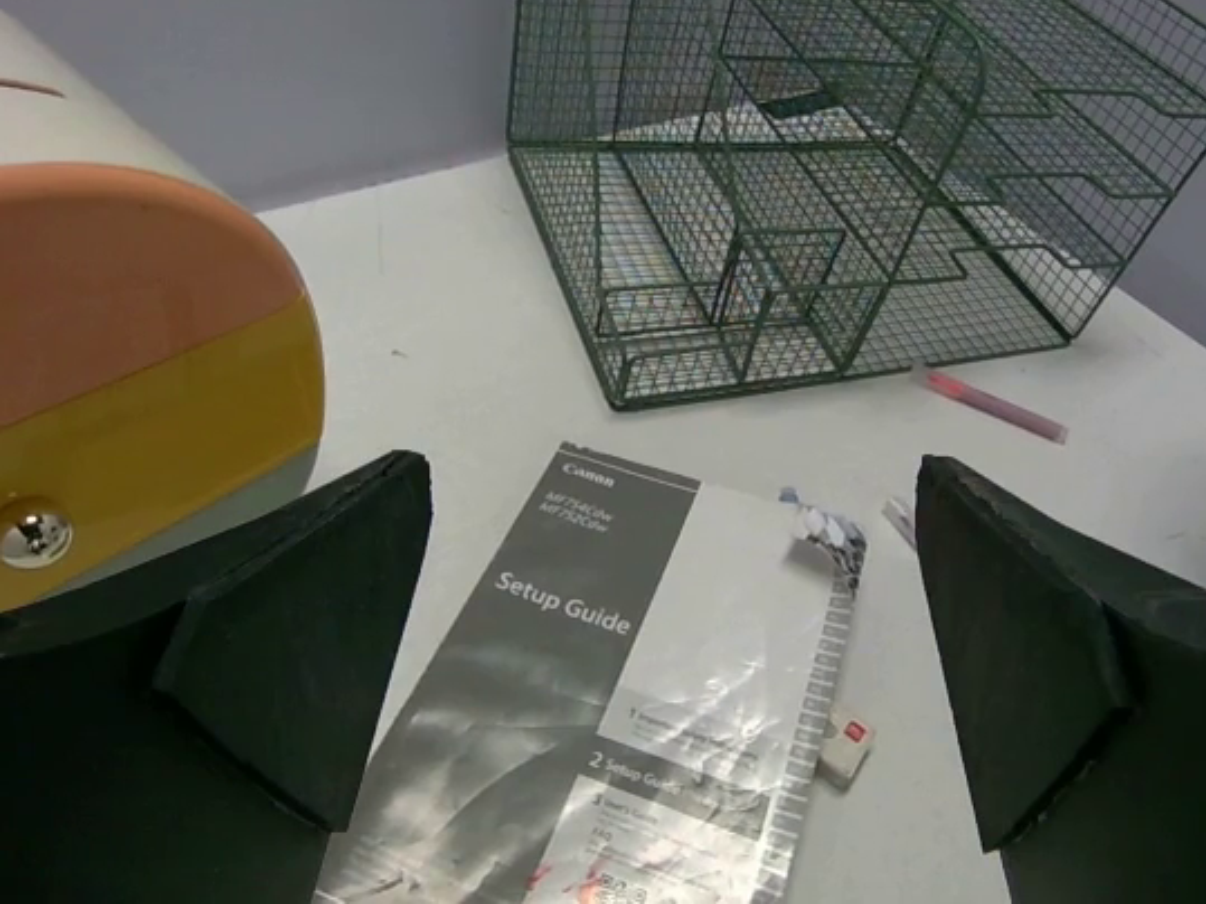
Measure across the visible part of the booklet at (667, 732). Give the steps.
Actual span ≈ 18.3 cm
Edges: (429, 669), (814, 771)
Span in pixels = √((814 − 429)² + (771 − 669)²) = 398 px
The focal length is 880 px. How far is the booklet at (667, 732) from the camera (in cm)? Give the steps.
Distance = focal length × actual span / span in pixels = 880 × 18.3 / 398 = 40.5 cm
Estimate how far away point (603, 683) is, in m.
0.411
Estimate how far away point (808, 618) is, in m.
0.437
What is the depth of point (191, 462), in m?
0.327
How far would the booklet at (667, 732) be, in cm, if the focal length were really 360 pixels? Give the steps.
Distance = focal length × actual span / span in pixels = 360 × 18.3 / 398 = 16.6 cm
